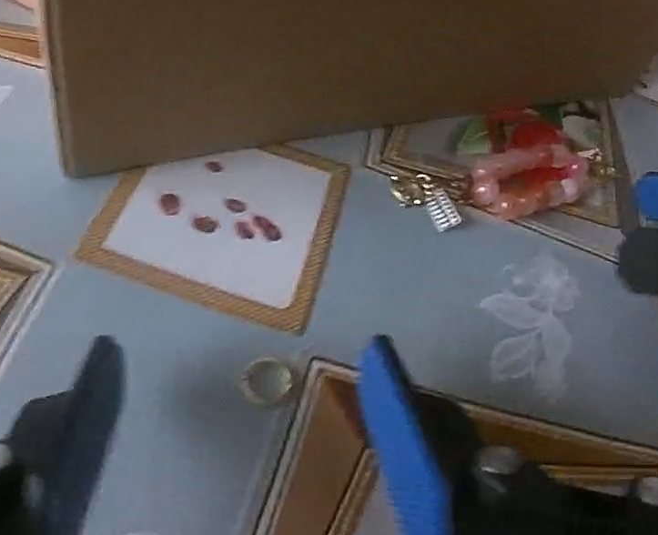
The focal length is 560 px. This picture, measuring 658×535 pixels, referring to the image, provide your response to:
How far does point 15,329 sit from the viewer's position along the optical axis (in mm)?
122

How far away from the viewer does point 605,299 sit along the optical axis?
182mm

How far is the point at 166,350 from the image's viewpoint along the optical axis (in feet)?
0.431

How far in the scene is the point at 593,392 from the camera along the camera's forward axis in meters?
0.160

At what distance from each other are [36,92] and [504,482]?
0.577ft

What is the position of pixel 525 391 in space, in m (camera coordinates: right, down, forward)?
(0.058, 0.036, 0.153)

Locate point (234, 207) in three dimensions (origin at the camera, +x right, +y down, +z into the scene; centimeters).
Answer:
(-2.7, -1.7, 16.0)

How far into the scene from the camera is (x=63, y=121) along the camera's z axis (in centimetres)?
12.9

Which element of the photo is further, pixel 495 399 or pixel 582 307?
pixel 582 307

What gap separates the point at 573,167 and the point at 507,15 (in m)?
0.071

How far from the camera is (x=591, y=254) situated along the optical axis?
0.630 feet

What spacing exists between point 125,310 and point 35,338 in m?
0.024

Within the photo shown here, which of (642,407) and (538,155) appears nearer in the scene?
(642,407)

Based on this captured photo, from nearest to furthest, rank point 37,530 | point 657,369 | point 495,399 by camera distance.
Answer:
point 37,530
point 495,399
point 657,369

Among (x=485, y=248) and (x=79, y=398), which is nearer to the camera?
(x=79, y=398)

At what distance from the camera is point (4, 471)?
0.067m

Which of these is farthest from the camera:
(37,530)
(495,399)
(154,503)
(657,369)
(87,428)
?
(657,369)

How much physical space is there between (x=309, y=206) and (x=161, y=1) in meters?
0.076

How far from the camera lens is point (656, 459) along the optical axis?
15.3 centimetres

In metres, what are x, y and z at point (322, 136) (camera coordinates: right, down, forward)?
(-0.002, -0.044, 0.185)

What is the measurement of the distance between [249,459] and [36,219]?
0.283 feet

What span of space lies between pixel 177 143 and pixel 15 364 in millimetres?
77

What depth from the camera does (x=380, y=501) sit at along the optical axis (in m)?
0.126
